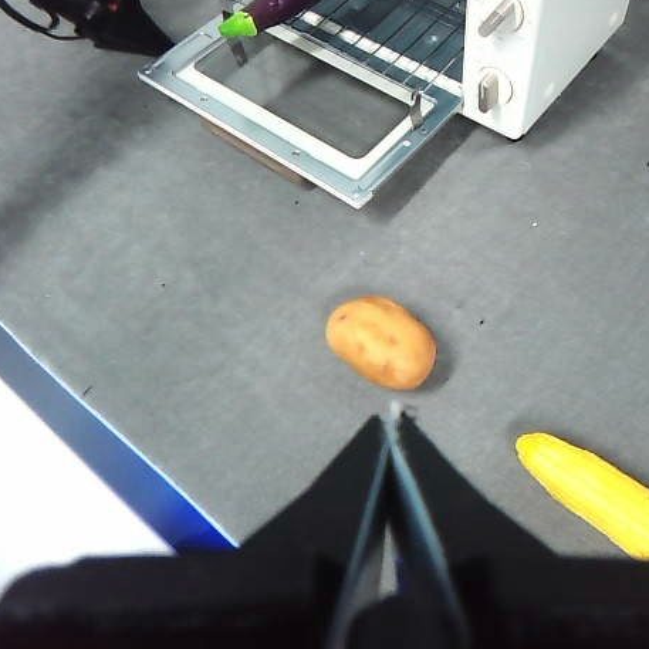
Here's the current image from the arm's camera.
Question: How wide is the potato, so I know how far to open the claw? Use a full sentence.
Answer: The breadth of the potato is about 2.4 in.

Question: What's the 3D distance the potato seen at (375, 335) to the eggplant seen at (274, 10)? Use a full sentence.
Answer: The eggplant seen at (274, 10) lies at a distance from the potato seen at (375, 335) of about 13.1 in.

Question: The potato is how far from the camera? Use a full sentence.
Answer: The potato has a depth from the camera of 18.8 in.

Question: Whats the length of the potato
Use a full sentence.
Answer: The overall length of the potato works out to 3.5 in.

